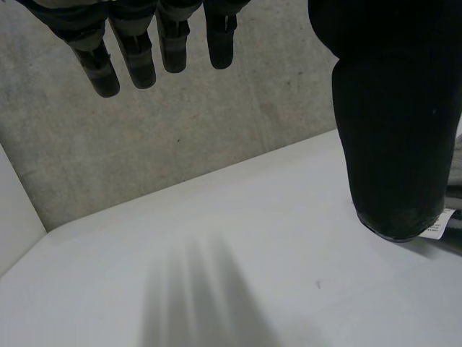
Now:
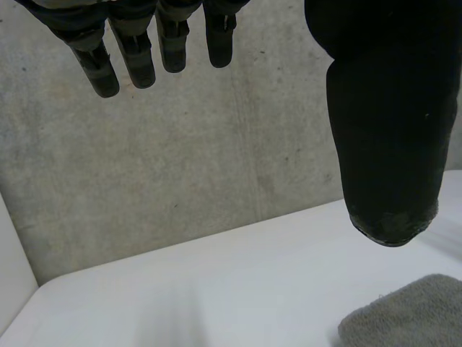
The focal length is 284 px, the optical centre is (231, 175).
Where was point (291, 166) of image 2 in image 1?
[295, 91]
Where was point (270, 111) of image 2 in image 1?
[266, 32]
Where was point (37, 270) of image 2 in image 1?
[43, 216]
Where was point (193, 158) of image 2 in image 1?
[191, 88]
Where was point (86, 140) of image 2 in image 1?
[78, 75]
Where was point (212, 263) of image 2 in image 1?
[221, 184]
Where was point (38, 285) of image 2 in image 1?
[46, 232]
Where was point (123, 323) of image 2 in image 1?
[133, 236]
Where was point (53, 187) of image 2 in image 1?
[50, 128]
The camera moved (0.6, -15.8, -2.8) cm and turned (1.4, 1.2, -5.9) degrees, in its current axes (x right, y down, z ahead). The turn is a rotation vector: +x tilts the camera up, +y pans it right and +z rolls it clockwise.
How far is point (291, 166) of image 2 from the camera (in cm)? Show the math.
In image 1: (295, 91)
Lens distortion: small
With the camera's turn undone = (295, 91) rotated by (-1.4, -1.2, 5.9) degrees = (296, 105)
Parallax in y = 105 - 166 = -61 px
Pixels from centre = 105 - 175 = -70 px
Depth = (focal length × move down - pixels from centre × move ahead) / parallax = (284 × (-15.8) - (-70) × (-2.8)) / (-61) = (-4487.2 - 196) / (-61) = -4683.2 / (-61) = 76.8 cm
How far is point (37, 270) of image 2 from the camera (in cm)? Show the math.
In image 1: (43, 216)
Lens distortion: small
With the camera's turn undone = (43, 216) rotated by (-1.4, -1.2, 5.9) degrees = (30, 204)
Parallax in y = 204 - 270 = -66 px
Pixels from centre = 204 - 175 = 29 px
Depth = (focal length × move down - pixels from centre × move ahead) / parallax = (284 × (-15.8) - 29 × (-2.8)) / (-66) = (-4487.2 - (-81.2)) / (-66) = -4406 / (-66) = 66.8 cm
